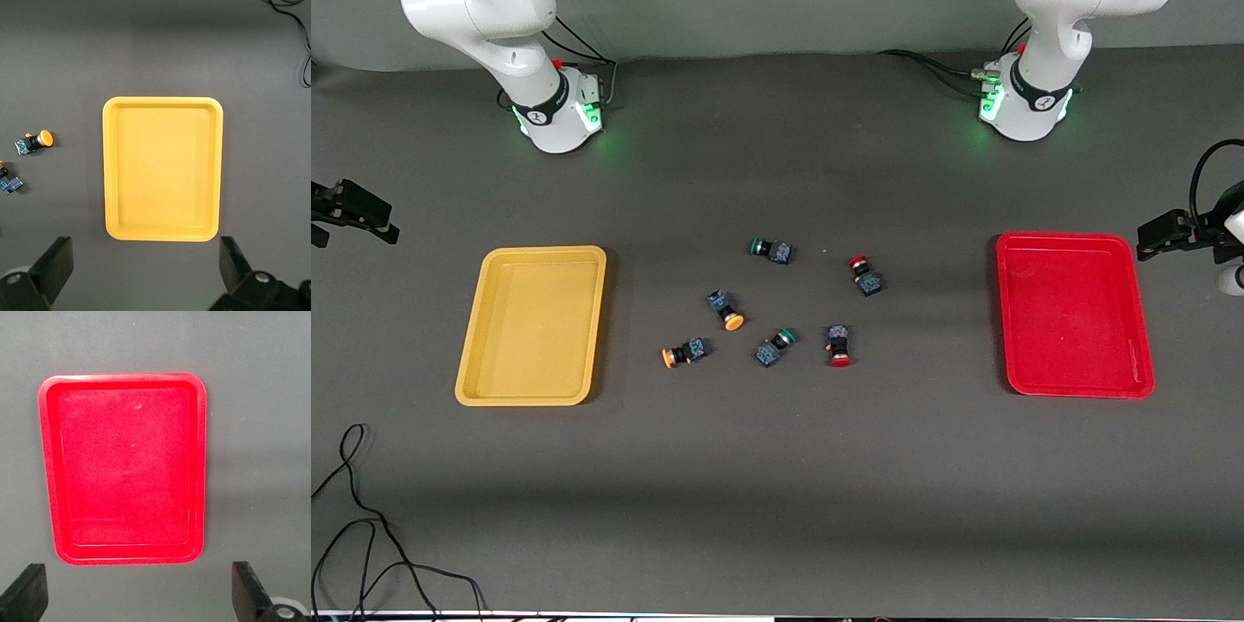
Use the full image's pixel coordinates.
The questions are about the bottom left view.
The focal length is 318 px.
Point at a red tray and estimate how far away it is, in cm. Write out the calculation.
Location: (123, 468)
Edge pixels: (122, 374), (125, 564)
Size in the image = √((125 - 122)² + (564 - 374)²) = 190 px
Real size ≈ 33.3 cm
Distance from the camera = focal length · real size / size in the image = 318 · 33.3 / 190 = 55.7 cm
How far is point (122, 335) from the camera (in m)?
0.50
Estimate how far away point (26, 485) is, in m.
0.56
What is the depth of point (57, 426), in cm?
53.0
